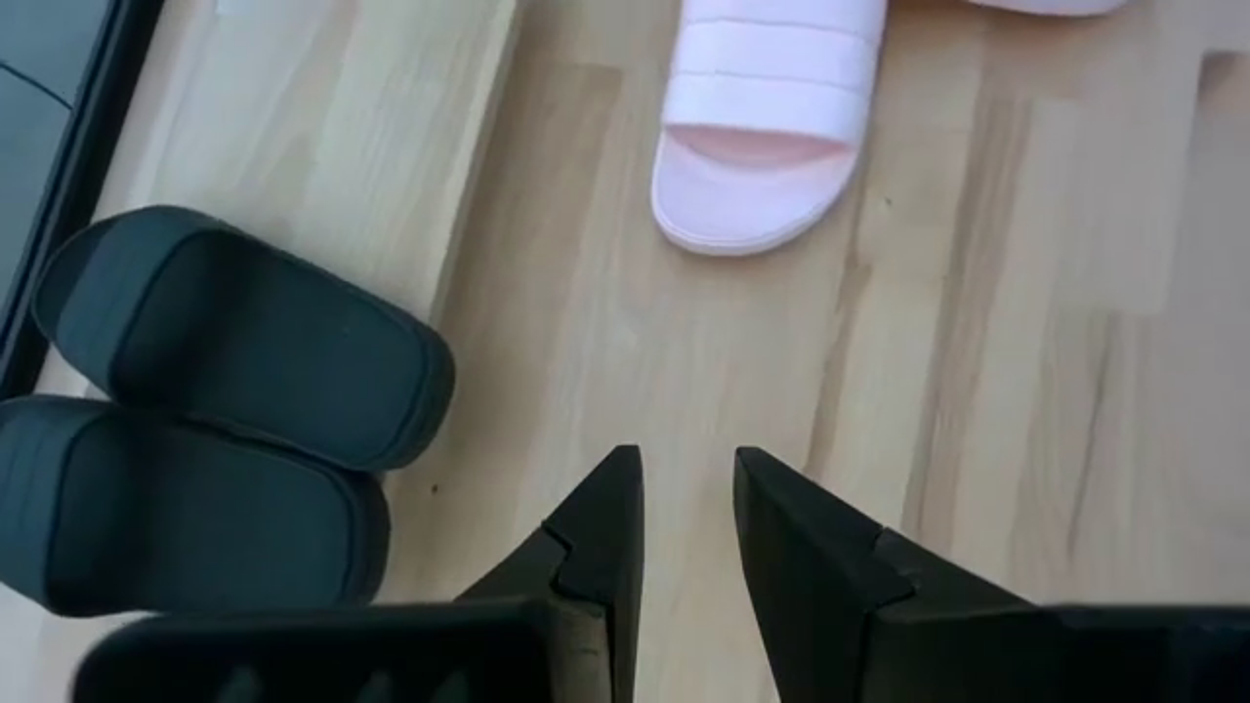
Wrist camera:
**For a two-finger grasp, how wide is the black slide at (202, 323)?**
8.9 centimeters

